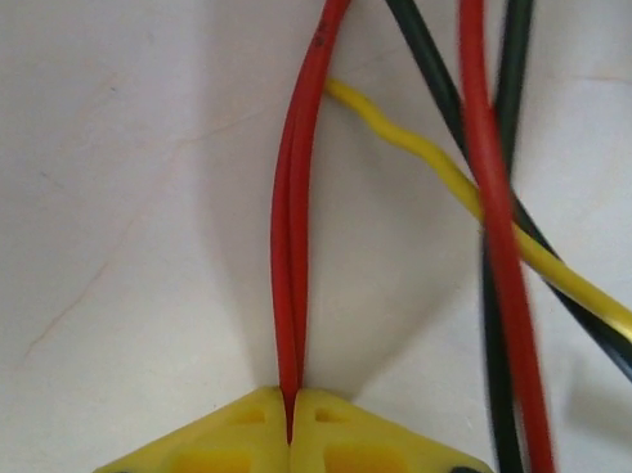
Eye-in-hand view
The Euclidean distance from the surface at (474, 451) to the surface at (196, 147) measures 74 millimetres.
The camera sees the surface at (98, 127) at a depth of 87 millimetres.
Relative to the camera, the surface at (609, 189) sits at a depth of 86 millimetres.
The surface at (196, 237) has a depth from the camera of 90 millimetres.
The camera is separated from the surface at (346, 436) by 74 millimetres.
